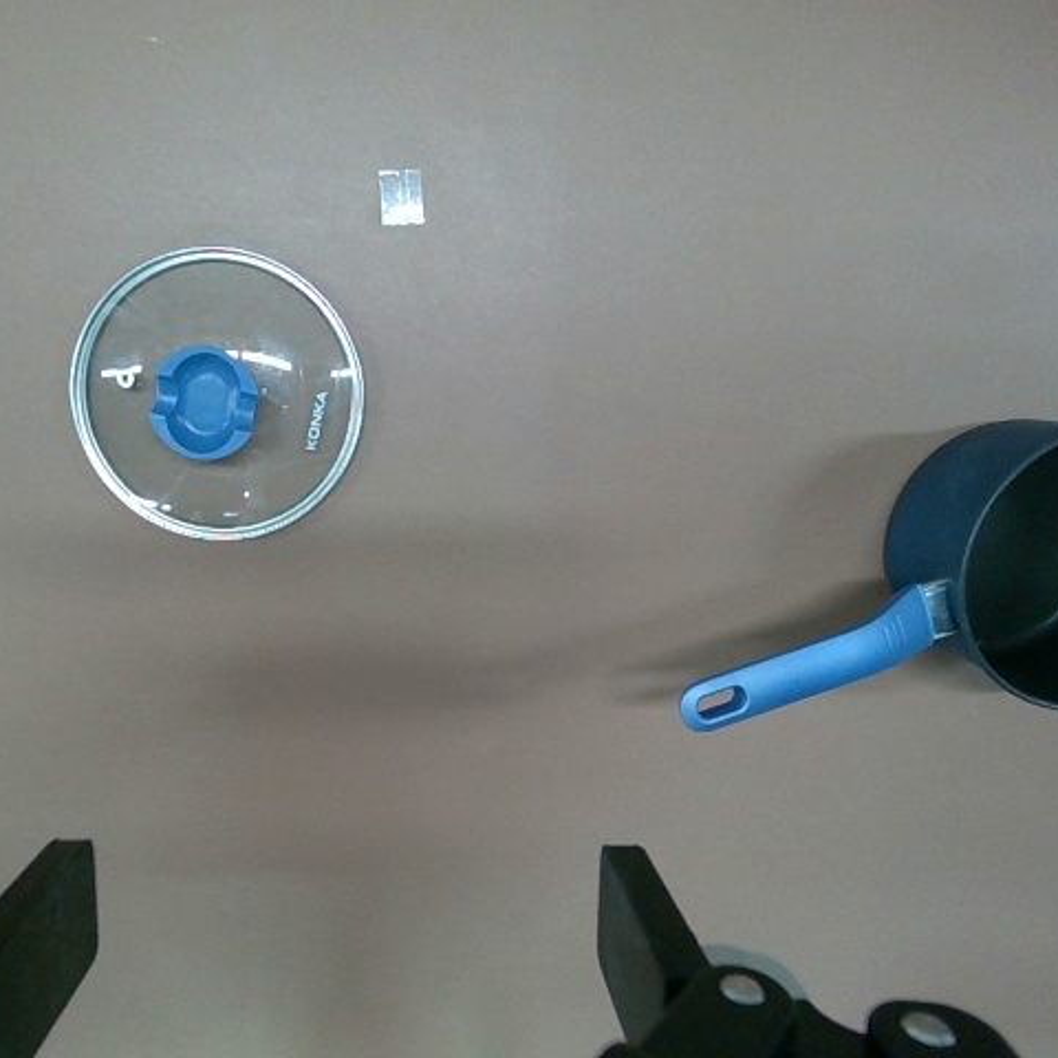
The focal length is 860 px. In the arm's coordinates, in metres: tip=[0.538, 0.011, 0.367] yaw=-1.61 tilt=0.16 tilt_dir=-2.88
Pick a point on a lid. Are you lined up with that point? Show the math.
Lid: at (217, 395)
Spot straight below the gripper: (360, 498)
Error right in the image ≈ -0.076 m
Error up in the image ≈ 0.067 m
Image right, in the arm's axes = (cos(yaw), sin(yaw)) = (cos(-1.61), sin(-1.61)) = (-0.039, -0.999)
Image up, in the arm's axes = (-sin(yaw), cos(yaw)) = (0.999, -0.039)
Move = error right × image right + error up × image up = -0.076 × (-0.039, -0.999) + 0.067 × (0.999, -0.039) = (0.070, 0.073) m
New position = tip + move = (0.538, 0.011) + (0.070, 0.073) = (0.608, 0.084) m
Length of the move = √(0.070² + 0.073²) = 0.101 m
Lined up (within 0.02 m)? 0.101 ≥ 0.02, so no
